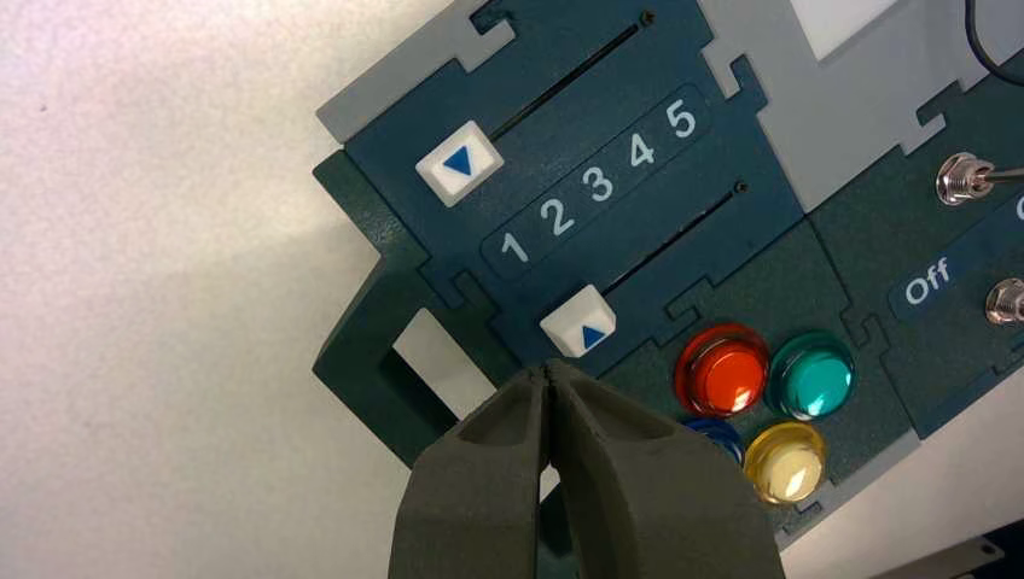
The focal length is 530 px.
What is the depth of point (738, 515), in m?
0.070
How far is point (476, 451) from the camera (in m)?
0.085
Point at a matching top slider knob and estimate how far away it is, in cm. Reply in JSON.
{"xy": [458, 164], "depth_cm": 12.5}
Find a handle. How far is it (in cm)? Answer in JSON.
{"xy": [374, 362], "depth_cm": 14.9}
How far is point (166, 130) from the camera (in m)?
0.202
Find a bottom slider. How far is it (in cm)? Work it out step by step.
Pixel: (580, 325)
Edge pixels: (553, 344), (607, 303)
Size in pixels = sqrt((607 - 553)^2 + (344 - 303)^2) = 68 px
Real size ≈ 1.9 cm
Depth = focal length * real size / size in pixels = 530 * 1.9 / 68 = 14.8 cm
